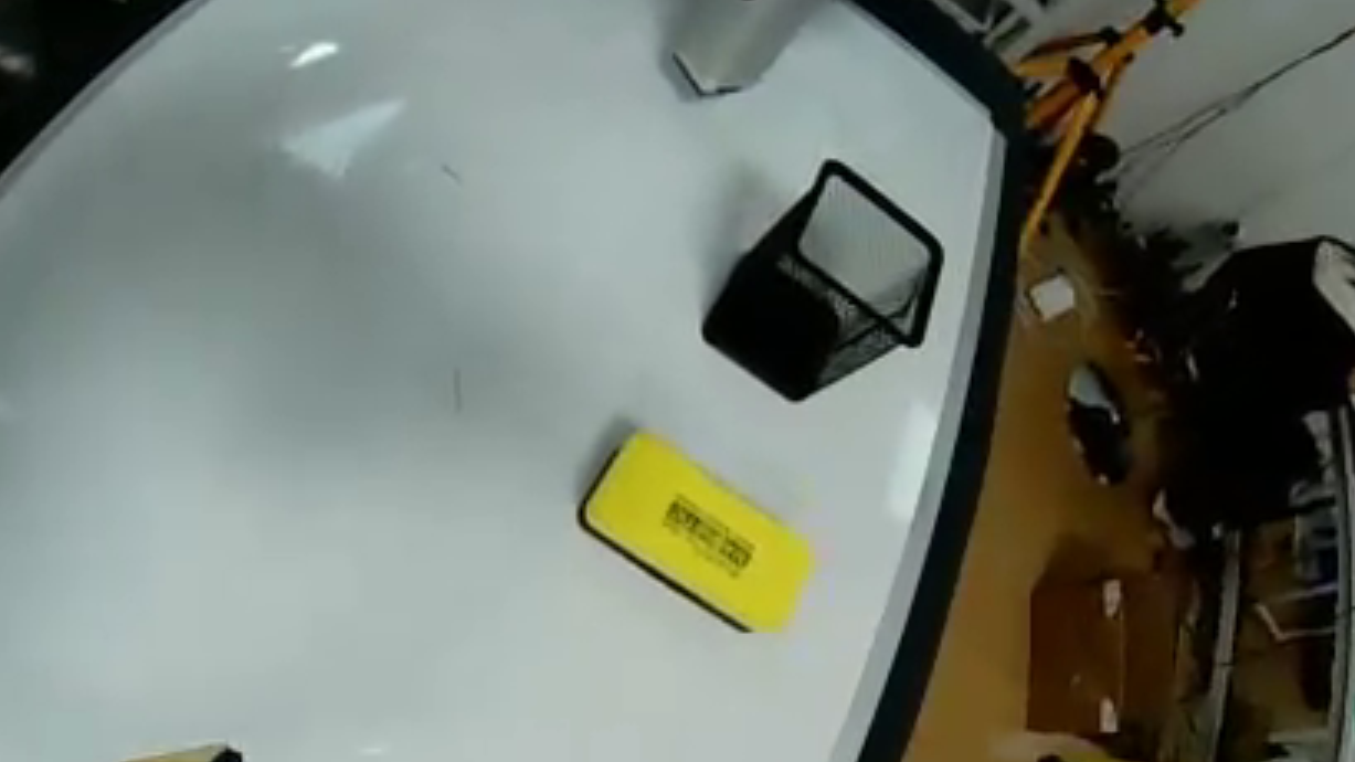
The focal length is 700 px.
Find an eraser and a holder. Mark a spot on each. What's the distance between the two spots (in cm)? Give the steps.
Eraser: pixel (697, 528), depth ≈ 31.9 cm
Holder: pixel (823, 286), depth ≈ 29.7 cm
Offset in the image plane ≈ 12.2 cm
Depth offset = 31.9 - 29.7 = 2.2 cm
Straight-line distance = sqrt(offset in the image plane^2 + depth offset^2) = sqrt(12.2^2 + 2.2^2) = 12.4 cm
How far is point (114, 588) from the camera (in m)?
0.240
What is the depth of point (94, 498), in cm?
24.4
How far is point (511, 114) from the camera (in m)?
0.370
